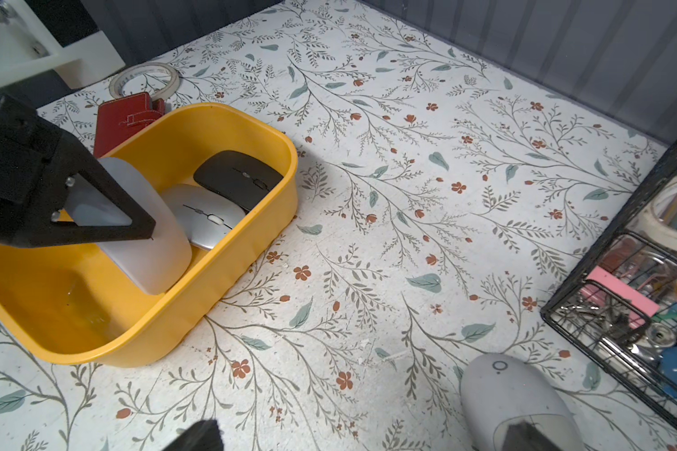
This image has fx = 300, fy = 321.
Suppose the left side of the image were blacked out. Would the white scroll-wheel mouse @ column 509, row 395 be hidden?
(1) no
(2) yes
1

If the gripper moved sideways into the white scroll-wheel mouse @ column 509, row 395, which side of the gripper, left or right, would lead into the contact, as the camera sees it?
(1) left
(2) right
2

